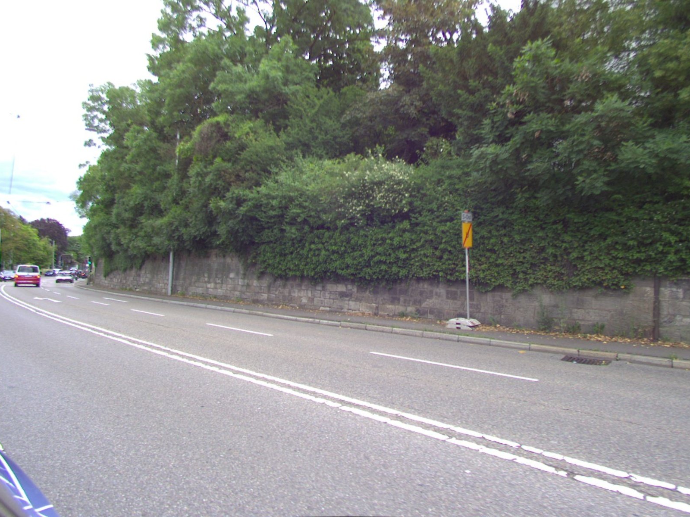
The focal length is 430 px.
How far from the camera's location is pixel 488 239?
11144 mm

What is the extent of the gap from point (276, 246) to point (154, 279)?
14.4 meters

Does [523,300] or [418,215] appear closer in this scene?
[523,300]

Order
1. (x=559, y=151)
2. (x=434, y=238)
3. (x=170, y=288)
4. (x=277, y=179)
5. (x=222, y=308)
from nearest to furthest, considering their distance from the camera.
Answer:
(x=559, y=151)
(x=434, y=238)
(x=277, y=179)
(x=222, y=308)
(x=170, y=288)

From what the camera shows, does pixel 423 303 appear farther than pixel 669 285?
Yes

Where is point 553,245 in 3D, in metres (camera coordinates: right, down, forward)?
(4.95, -0.30, 10.15)

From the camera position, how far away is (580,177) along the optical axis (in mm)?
8732

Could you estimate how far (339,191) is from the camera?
1396cm

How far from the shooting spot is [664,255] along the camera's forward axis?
8.70m

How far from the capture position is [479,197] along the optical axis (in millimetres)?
11191

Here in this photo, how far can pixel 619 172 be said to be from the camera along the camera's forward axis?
9.06 m

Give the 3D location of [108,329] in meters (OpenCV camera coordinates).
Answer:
(-5.94, 1.73, 10.89)

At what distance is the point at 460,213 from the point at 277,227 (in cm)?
770

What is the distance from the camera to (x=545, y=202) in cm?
962

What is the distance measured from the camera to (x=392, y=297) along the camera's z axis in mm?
13488

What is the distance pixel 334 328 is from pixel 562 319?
619 cm

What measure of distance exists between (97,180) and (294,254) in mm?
25859

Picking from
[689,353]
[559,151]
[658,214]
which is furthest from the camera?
[559,151]

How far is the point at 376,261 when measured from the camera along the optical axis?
1348cm

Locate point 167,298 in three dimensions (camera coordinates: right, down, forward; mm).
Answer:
(-10142, 2213, 24696)

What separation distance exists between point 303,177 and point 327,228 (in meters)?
2.13

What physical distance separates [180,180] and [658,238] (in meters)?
21.0

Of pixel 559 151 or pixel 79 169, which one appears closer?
pixel 559 151
